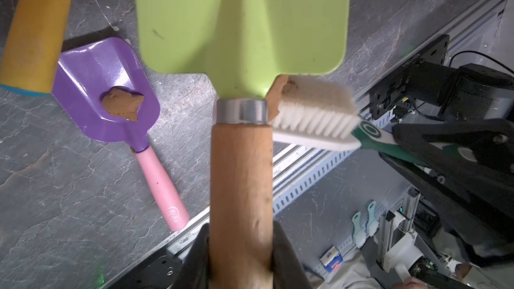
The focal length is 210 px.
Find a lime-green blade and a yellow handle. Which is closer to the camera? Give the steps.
Lime-green blade: at (242, 2), depth ~ 6.2 cm
Yellow handle: at (37, 32), depth ~ 12.5 cm
Compare the depths: 6.2 < 12.5
Closer: lime-green blade
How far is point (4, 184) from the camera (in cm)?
18.7
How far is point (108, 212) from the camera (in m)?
0.242
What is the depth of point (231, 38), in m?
0.063
